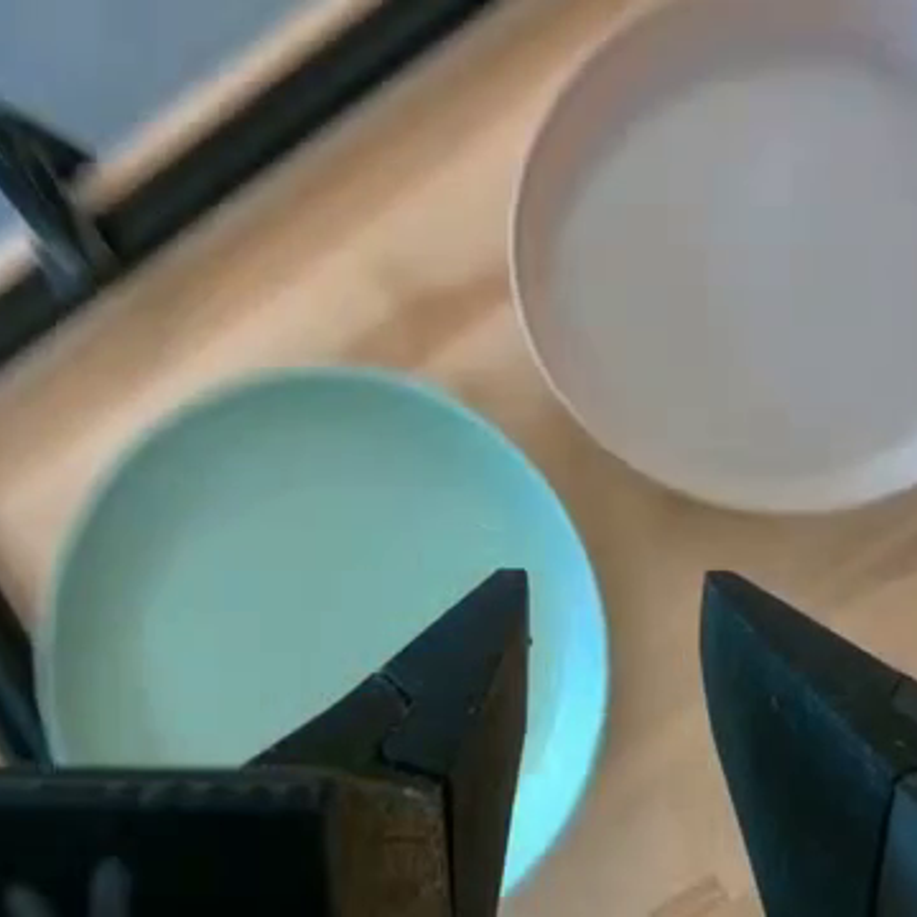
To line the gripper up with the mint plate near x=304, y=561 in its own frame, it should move 0.103 m left and 0.083 m down.
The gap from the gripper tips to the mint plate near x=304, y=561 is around 0.223 m.
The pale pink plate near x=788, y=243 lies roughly 0.223 m from the fingertips.
